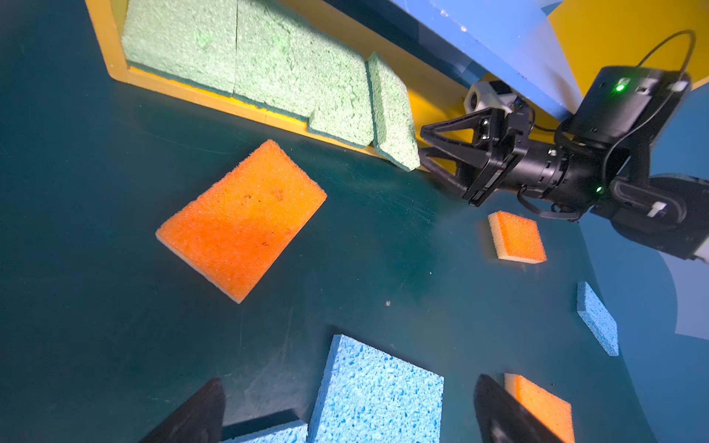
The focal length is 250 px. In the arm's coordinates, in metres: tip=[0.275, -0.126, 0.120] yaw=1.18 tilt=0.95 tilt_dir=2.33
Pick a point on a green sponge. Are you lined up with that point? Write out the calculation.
Green sponge: at (395, 130)
Going straight down, the gripper lands at: (272, 365)
Offset right in the picture ≈ 0.100 m
Offset up in the picture ≈ 0.217 m
Picture right, in the arm's axes = (cos(yaw), sin(yaw)) = (cos(1.18), sin(1.18)) = (0.381, 0.925)
Picture up, in the arm's axes = (-sin(yaw), cos(yaw)) = (-0.925, 0.381)
Move = offset right × picture right + offset up × picture up = 0.100 × (0.381, 0.925) + 0.217 × (-0.925, 0.381) = (-0.163, 0.175) m
Target = tip + move = (0.275, -0.126) + (-0.163, 0.175) = (0.112, 0.049) m
Distance to move = √((-0.163)² + 0.175²) = 0.239 m
Lined up (within 0.02 m)? 0.239 ≥ 0.02, so no
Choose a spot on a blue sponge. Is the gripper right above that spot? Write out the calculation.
Blue sponge: at (380, 397)
Going straight down, the gripper lands at: (272, 365)
Offset right in the picture ≈ 0.086 m
Offset up in the picture ≈ -0.026 m
Picture right, in the arm's axes = (cos(yaw), sin(yaw)) = (cos(1.18), sin(1.18)) = (0.381, 0.925)
Picture up, in the arm's axes = (-sin(yaw), cos(yaw)) = (-0.925, 0.381)
Move = offset right × picture right + offset up × picture up = 0.086 × (0.381, 0.925) + (-0.026) × (-0.925, 0.381) = (0.057, 0.070) m
Target = tip + move = (0.275, -0.126) + (0.057, 0.070) = (0.332, -0.056) m
Distance to move = √(0.057² + 0.070²) = 0.090 m
Lined up (within 0.02 m)? 0.090 ≥ 0.02, so no
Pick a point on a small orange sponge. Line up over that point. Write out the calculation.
Small orange sponge: at (232, 231)
Going straight down, the gripper lands at: (272, 365)
Offset right in the picture ≈ -0.042 m
Offset up in the picture ≈ 0.083 m
Picture right, in the arm's axes = (cos(yaw), sin(yaw)) = (cos(1.18), sin(1.18)) = (0.381, 0.925)
Picture up, in the arm's axes = (-sin(yaw), cos(yaw)) = (-0.925, 0.381)
Move = offset right × picture right + offset up × picture up = -0.042 × (0.381, 0.925) + 0.083 × (-0.925, 0.381) = (-0.093, -0.007) m
Target = tip + move = (0.275, -0.126) + (-0.093, -0.007) = (0.182, -0.133) m
Distance to move = √((-0.093)² + (-0.007)²) = 0.093 m
Lined up to begin with (within 0.02 m)? 0.093 ≥ 0.02, so no
